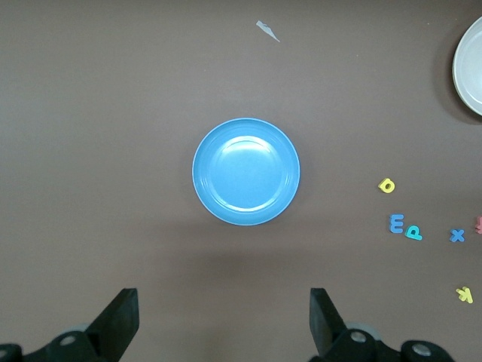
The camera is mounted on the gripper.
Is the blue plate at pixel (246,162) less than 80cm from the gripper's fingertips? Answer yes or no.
yes
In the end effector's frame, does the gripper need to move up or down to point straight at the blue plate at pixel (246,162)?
up
